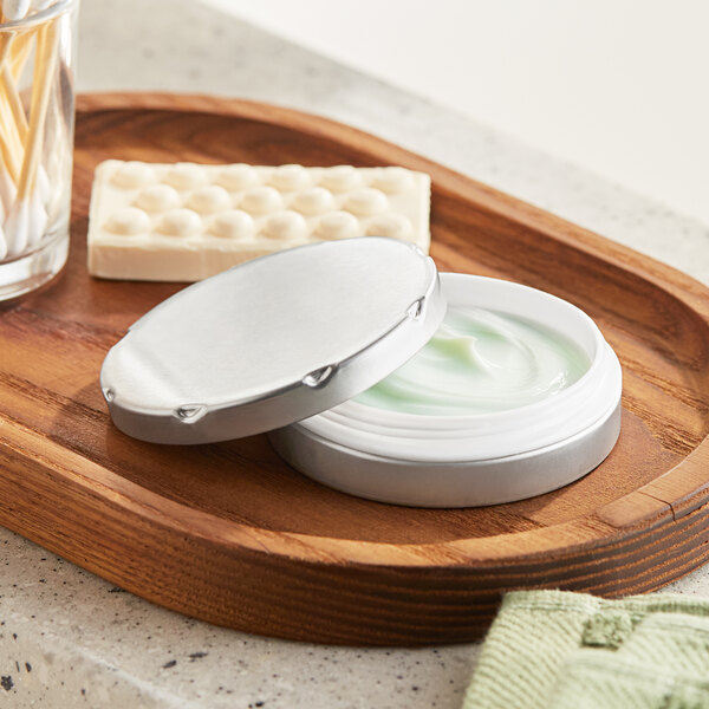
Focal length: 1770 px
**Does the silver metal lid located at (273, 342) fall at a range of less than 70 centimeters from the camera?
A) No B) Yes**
B

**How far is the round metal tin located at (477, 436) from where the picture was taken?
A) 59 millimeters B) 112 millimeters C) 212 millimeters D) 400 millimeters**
D

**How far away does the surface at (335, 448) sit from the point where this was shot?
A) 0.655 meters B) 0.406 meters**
B

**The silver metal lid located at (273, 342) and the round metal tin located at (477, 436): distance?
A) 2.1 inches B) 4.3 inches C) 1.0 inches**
A

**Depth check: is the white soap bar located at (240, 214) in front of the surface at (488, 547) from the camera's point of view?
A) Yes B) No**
B

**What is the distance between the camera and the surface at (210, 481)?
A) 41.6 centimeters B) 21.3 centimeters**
A

